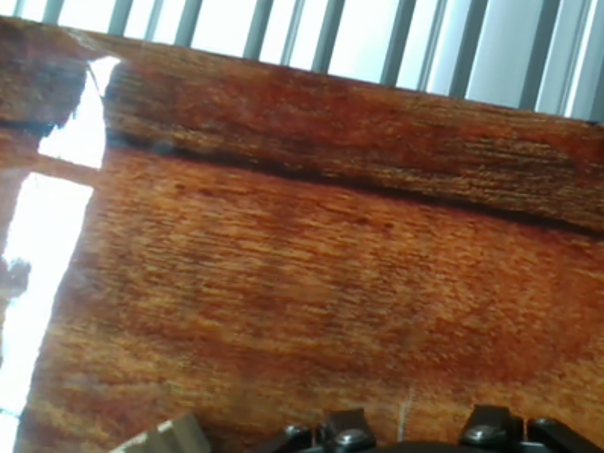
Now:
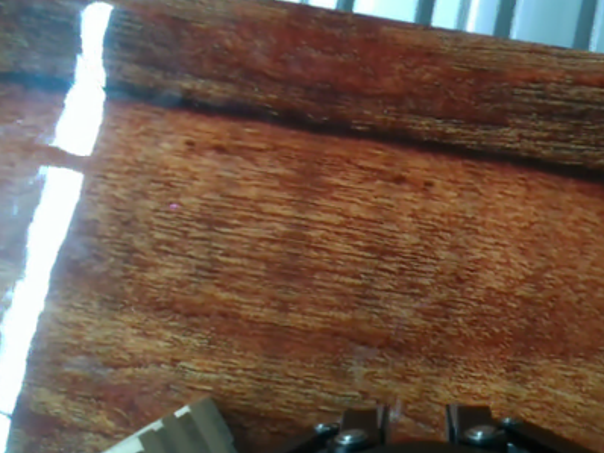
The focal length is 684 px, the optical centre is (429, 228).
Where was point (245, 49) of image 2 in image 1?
[231, 105]
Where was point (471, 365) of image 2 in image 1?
[421, 387]
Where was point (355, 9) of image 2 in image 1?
[329, 71]
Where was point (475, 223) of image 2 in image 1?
[428, 261]
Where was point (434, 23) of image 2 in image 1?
[398, 84]
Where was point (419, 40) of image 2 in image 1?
[384, 98]
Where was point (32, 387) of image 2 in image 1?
[38, 400]
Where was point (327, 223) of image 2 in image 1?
[298, 259]
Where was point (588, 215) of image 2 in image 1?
[527, 256]
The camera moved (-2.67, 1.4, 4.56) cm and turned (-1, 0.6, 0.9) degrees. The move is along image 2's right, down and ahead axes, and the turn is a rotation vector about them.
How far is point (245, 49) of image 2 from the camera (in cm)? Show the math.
Same point in image 1: (231, 105)
Lens distortion: small
Corrected for the turn = (231, 105) rotated by (1, -0.6, -0.9) degrees = (221, 95)
Disparity in y = 95 - 49 = 46 px
Pixels from centre = 95 - 228 = -133 px
Depth = (focal length * move down - pixels from centre * move ahead) / disparity = (684 * 1.4 - (-133) * 4.56) / 46 = (957.6 - (-606.48)) / 46 = 1564.08 / 46 = 34.0 cm
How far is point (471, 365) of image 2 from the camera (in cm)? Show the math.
Same point in image 1: (421, 387)
Lens distortion: small
Corrected for the turn = (421, 387) rotated by (1, -0.6, -0.9) degrees = (416, 375)
Disparity in x = 416 - 471 = -55 px
Pixels from centre = 416 - 429 = -13 px
Depth = (focal length * move right - pixels from centre * move ahead) / disparity = (684 * (-2.67) - (-13) * 4.56) / (-55) = (-1826.28 - (-59.28)) / (-55) = -1767 / (-55) = 32.1 cm
